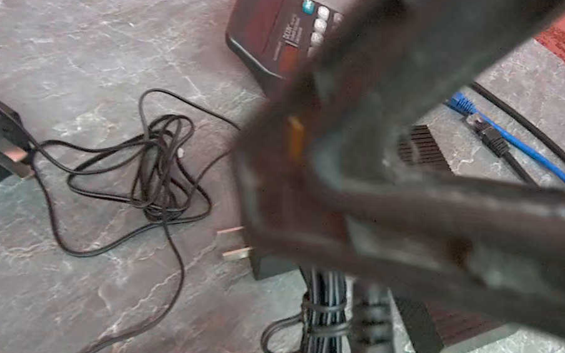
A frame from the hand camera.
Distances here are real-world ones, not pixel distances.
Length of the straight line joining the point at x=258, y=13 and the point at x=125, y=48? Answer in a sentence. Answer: Taking depth into account, the point at x=258, y=13 and the point at x=125, y=48 are 9.7 cm apart.
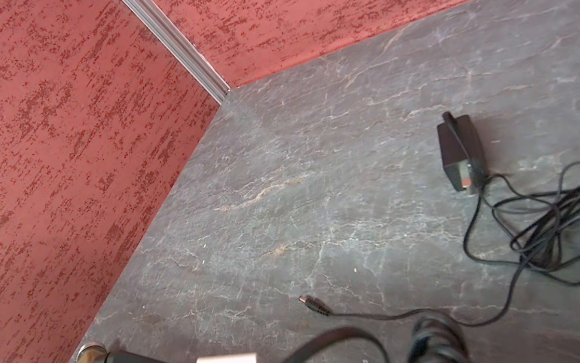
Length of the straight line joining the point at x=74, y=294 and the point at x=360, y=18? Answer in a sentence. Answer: Taking depth into account, the point at x=74, y=294 and the point at x=360, y=18 are 71.8 cm apart.
